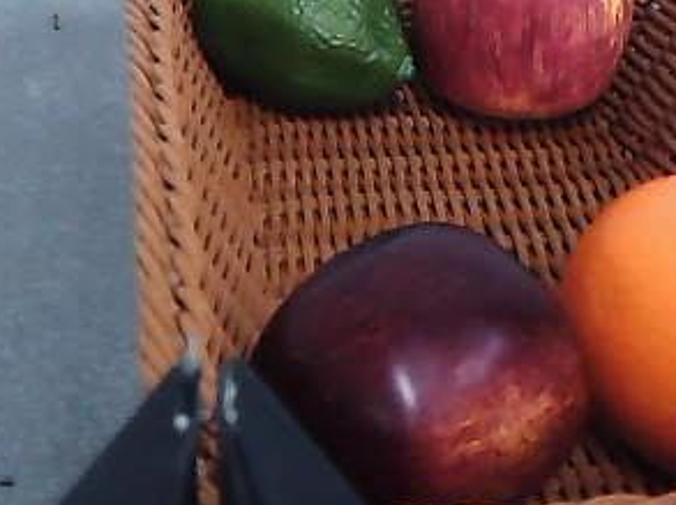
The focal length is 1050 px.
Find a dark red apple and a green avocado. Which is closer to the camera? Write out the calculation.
Dark red apple: pixel (423, 356), depth ≈ 19.7 cm
Green avocado: pixel (298, 28), depth ≈ 34.6 cm
Depths: 19.7 < 34.6
Closer: dark red apple
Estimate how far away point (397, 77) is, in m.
0.35
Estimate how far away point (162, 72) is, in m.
0.29
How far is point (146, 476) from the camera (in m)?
0.10
